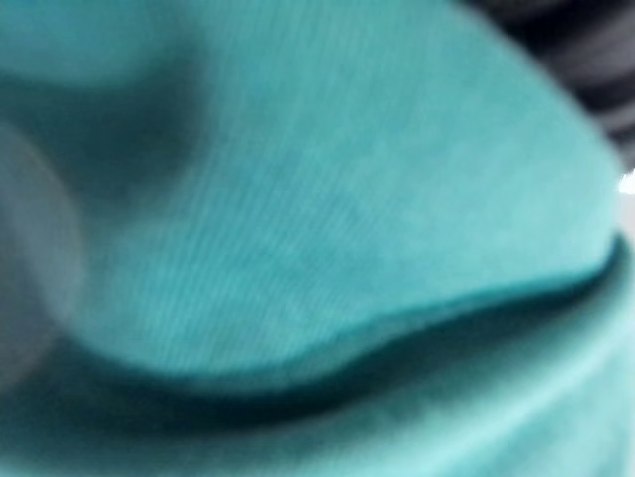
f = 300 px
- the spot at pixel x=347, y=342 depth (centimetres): 6.1
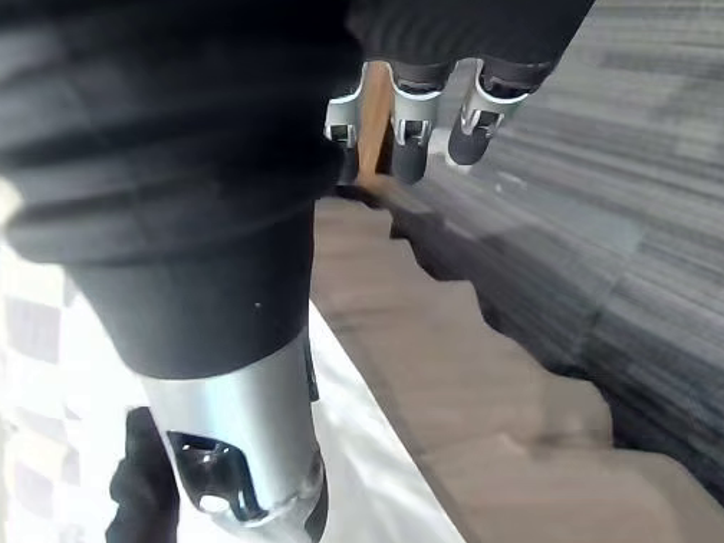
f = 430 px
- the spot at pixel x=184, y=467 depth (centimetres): 6.8
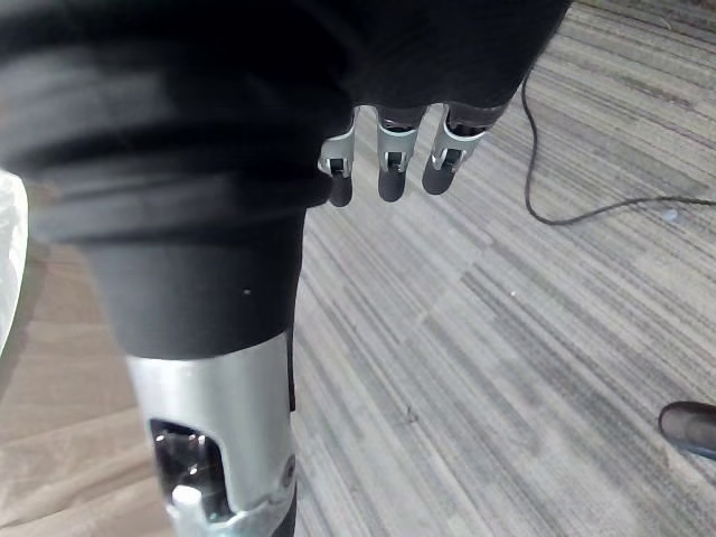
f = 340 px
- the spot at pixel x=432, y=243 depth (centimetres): 73.5
